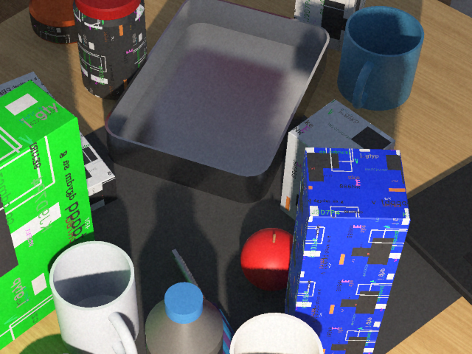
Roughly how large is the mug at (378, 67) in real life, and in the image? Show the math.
Physical span ≈ 11.9 cm
Edge pixels: (372, 109), (388, 7)
Span in pixels = √((388 - 372)² + (109 - 7)²) = 103 px
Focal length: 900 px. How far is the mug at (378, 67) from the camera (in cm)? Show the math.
Distance = focal length × physical span / span in pixels = 900 × 11.9 / 103 = 104.0 cm
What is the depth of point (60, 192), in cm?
75.0
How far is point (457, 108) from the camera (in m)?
1.05
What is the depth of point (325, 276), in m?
0.70
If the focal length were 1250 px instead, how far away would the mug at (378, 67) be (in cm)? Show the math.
Distance = focal length × physical span / span in pixels = 1250 × 11.9 / 103 = 144.4 cm
